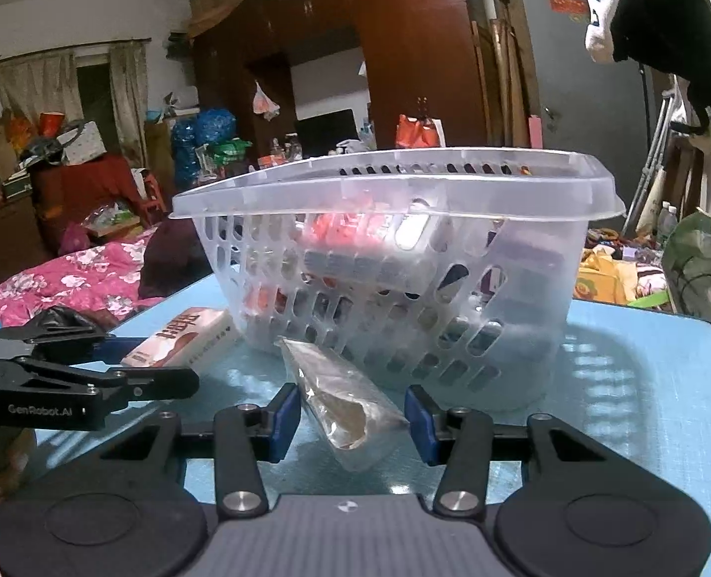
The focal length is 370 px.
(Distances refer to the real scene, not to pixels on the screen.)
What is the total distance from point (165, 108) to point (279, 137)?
1.284 m

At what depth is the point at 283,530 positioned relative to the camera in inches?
1.96

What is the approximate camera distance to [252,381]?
251 millimetres

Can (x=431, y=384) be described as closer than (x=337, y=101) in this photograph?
Yes

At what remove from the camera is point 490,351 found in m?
0.174

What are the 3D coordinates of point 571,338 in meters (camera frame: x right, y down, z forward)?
(0.161, 0.036, 0.242)

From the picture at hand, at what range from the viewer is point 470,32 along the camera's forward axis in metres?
1.775

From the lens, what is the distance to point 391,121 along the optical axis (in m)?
2.312

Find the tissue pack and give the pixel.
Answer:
(184,343)

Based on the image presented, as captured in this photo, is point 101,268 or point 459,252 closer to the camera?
point 459,252

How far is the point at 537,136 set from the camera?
6.992 feet

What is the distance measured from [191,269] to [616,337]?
1101 mm

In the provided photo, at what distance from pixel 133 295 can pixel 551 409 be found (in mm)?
1352

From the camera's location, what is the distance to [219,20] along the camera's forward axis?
259.6 cm

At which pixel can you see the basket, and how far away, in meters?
[397,271], 0.177 meters

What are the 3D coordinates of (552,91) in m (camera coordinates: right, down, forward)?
(1.282, -1.304, 1.916)

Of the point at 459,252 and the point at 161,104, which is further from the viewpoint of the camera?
the point at 161,104

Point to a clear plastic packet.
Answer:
[348, 405]

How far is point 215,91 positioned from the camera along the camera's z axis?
3006 mm

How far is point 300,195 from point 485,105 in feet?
7.398
